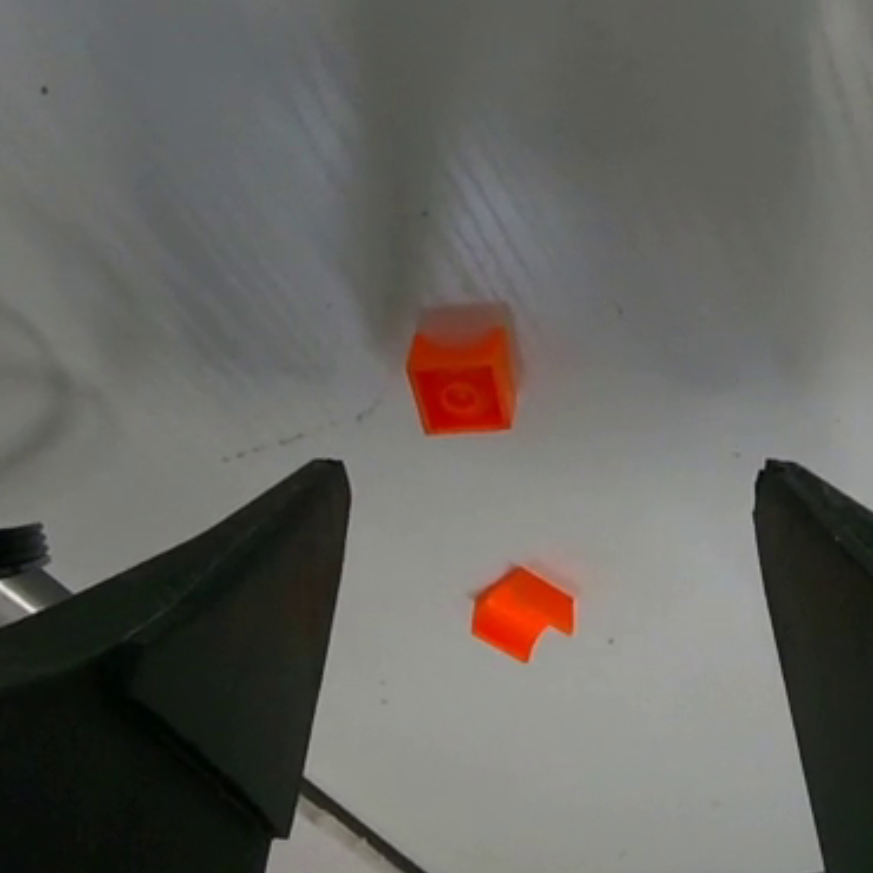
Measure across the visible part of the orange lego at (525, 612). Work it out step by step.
True span ~ 1.9 cm
Edge pixels: (503, 652), (544, 580)
Span in the image = sqrt((544 - 503)**2 + (652 - 580)**2) = 83 px
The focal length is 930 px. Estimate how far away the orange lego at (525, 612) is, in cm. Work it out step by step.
Depth = focal length * true span / span in the image = 930 * 1.9 / 83 = 21.3 cm
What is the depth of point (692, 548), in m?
0.193
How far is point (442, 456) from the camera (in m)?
0.180
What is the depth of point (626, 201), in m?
0.145
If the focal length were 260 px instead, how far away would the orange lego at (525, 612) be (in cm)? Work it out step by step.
Depth = focal length * true span / span in the image = 260 * 1.9 / 83 = 6.0 cm
